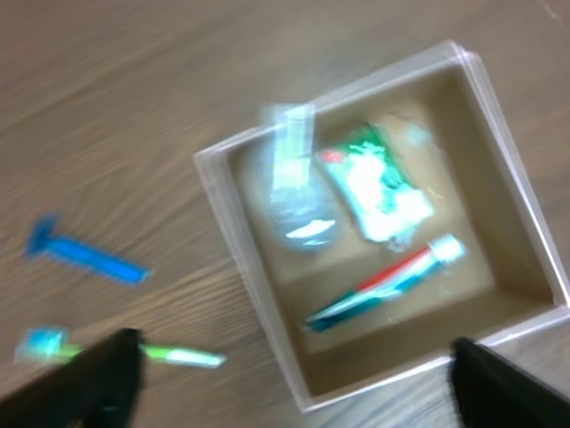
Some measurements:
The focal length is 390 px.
depth check: the spot at (318, 397) vs the spot at (530, 161), which is farther

spot at (530, 161)

What's the distance to the spot at (6, 155) from the camera position? I need it in meters. Digits only.

0.383

Measure the spot at (6, 155) to the spot at (318, 397), straight line. I need it in meters. Digits only.

0.369

Need depth of the spot at (500, 55) from the camera. I need it in meters. Digits only.

0.345

